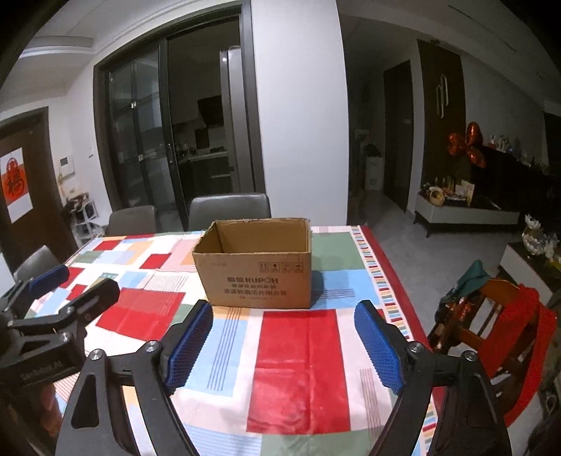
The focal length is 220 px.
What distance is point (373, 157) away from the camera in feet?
10.237

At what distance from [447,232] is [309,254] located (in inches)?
101.78

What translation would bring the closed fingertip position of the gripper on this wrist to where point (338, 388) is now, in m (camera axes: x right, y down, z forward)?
(0.089, 0.204, 0.158)

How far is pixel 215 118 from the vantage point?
3.160 m

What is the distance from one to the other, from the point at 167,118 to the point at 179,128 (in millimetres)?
2489

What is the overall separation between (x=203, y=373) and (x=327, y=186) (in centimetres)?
139.5

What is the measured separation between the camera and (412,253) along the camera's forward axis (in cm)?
180.1

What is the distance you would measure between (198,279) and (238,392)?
35.2cm

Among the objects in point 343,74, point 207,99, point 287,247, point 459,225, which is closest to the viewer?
point 287,247

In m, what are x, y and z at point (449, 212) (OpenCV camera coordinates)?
(1.801, -0.320, 1.828)

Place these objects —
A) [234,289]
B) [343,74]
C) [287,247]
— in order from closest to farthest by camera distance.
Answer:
1. [234,289]
2. [287,247]
3. [343,74]

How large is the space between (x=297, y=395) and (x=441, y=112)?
2.700 m

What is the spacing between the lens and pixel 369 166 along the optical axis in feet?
10.473

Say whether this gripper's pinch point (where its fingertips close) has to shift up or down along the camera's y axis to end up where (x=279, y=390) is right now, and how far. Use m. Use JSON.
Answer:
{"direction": "down", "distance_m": 0.207}

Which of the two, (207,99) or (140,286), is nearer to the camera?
(140,286)

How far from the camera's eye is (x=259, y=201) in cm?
84.8

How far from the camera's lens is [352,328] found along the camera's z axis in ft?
1.296

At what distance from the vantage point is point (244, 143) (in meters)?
1.482

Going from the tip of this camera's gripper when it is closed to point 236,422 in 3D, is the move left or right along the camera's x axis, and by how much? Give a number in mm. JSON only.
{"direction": "left", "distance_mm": 74}

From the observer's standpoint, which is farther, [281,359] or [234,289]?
[234,289]

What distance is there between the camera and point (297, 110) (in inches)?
48.12

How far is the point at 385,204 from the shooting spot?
9.503 ft

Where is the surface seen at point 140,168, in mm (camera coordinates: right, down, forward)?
(-1285, -655, 1544)

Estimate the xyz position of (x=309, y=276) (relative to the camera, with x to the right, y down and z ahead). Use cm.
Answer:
(4.8, 6.5, 40.2)

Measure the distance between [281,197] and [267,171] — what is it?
8.44 inches

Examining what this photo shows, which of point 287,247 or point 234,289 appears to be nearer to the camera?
point 234,289

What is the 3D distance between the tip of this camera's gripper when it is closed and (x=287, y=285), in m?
0.291
